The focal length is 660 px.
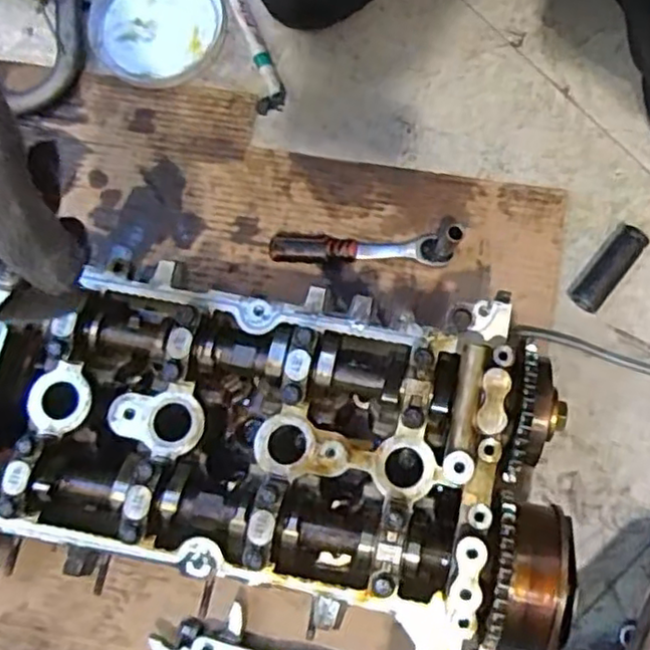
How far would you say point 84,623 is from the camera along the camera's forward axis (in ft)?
1.888

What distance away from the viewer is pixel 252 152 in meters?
0.594

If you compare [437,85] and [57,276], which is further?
[437,85]

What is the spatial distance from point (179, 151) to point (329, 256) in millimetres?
176

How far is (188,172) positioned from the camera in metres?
0.602

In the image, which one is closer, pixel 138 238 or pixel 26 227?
pixel 26 227

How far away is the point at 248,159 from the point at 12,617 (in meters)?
0.411

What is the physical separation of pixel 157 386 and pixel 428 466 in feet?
0.611

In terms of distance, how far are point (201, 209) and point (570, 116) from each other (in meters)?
0.338

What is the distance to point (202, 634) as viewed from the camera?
0.556 meters

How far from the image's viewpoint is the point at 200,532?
0.435 m

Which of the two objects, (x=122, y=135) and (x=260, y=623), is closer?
(x=260, y=623)

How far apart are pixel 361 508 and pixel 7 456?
218 mm

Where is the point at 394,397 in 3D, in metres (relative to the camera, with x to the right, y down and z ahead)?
(0.044, 0.043, 0.416)

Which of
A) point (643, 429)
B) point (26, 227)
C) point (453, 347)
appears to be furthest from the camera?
point (643, 429)

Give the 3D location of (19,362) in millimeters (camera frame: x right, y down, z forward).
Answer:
(-205, 22, 489)

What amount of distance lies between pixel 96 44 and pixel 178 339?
1.143ft

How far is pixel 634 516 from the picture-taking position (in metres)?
0.516

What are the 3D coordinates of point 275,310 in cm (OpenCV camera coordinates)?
(-3.1, -1.1, 45.0)

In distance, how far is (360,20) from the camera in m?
0.596

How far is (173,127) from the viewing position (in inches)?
23.91

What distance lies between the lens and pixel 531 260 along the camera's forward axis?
1.784ft

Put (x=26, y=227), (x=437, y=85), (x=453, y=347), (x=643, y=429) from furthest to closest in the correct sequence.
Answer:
(x=437, y=85) > (x=643, y=429) > (x=453, y=347) > (x=26, y=227)
